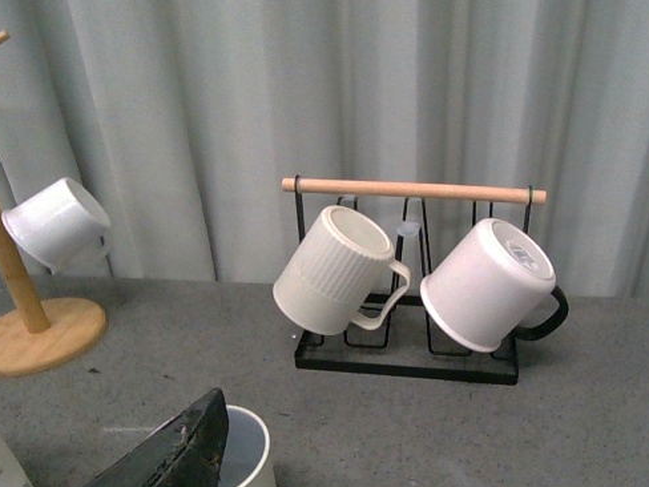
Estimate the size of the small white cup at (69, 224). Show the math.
Actual span ≈ 8.7 cm
Endpoints: (24, 250), (101, 206)
Apparent span = √((101 − 24)² + (250 − 206)²) = 89 px
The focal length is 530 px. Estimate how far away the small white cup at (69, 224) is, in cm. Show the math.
Distance = focal length × actual span / apparent span = 530 × 8.7 / 89 = 51.8 cm
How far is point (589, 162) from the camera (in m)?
0.615
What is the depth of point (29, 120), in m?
0.587
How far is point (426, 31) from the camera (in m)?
0.532
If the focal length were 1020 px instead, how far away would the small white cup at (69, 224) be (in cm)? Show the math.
Distance = focal length × actual span / apparent span = 1020 × 8.7 / 89 = 99.7 cm
